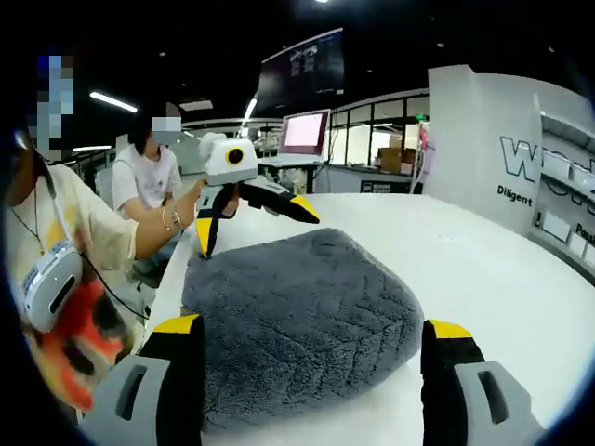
1. How far does the camera sit from the spot at pixel x=231, y=264? Use m.
0.172
2. At what distance from the camera does the spot at pixel x=363, y=298 appear? Use m.
0.132
3. Tell me: the spot at pixel x=221, y=239 or the spot at pixel x=290, y=351, which is nearer the camera?
spot at pixel x=290, y=351
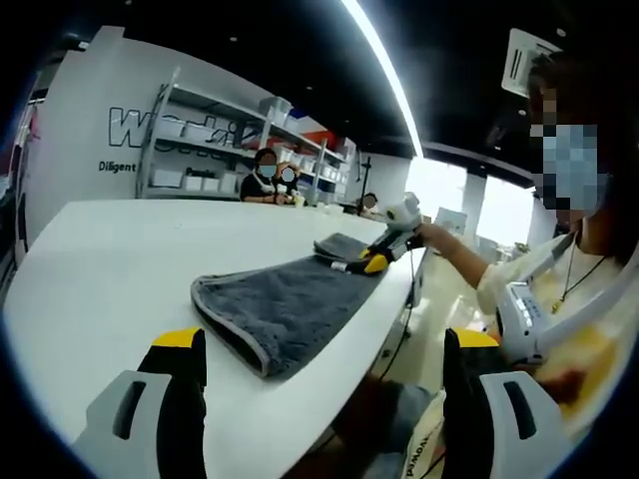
4. How far does the camera sit from the spot at pixel x=306, y=114? Use m.
4.020
5. At what distance from the camera does the spot at pixel x=411, y=340 appear? Use m.
1.549
6. Tell me: the spot at pixel x=181, y=240 or the spot at pixel x=188, y=114, which is nearer the camera?
spot at pixel x=181, y=240
